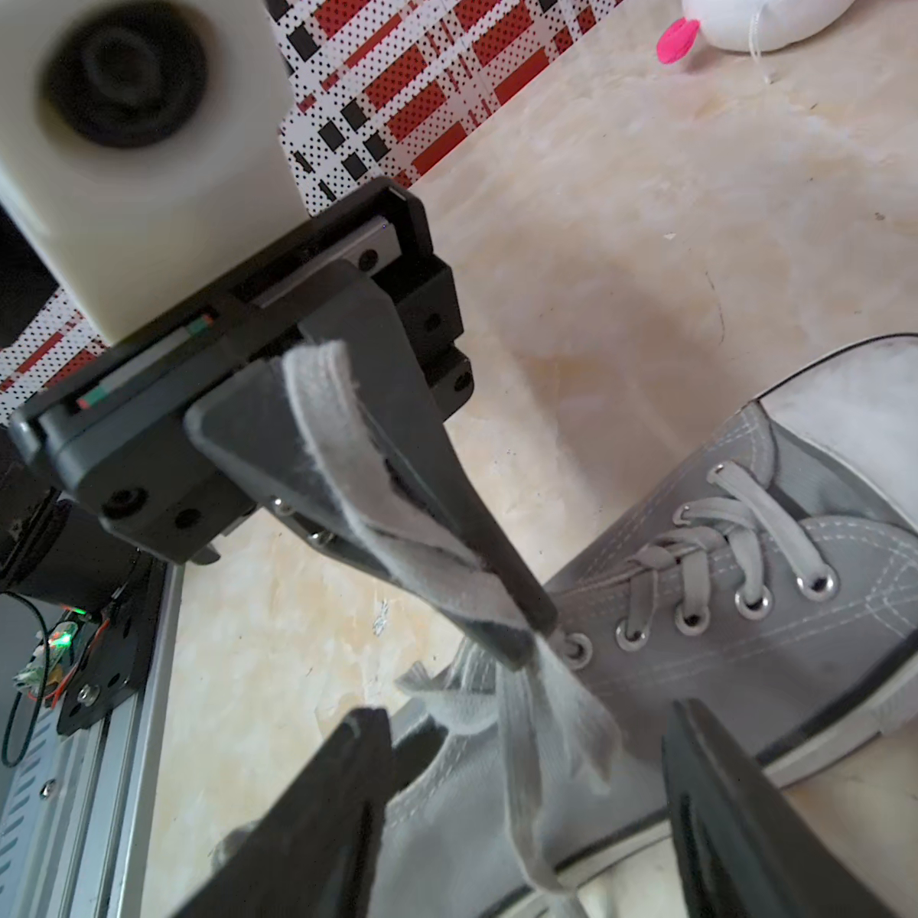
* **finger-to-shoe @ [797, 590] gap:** 3 inches
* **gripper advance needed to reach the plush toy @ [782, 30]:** 12 inches
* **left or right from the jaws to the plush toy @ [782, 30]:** Right
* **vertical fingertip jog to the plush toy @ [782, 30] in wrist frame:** Up 6 inches
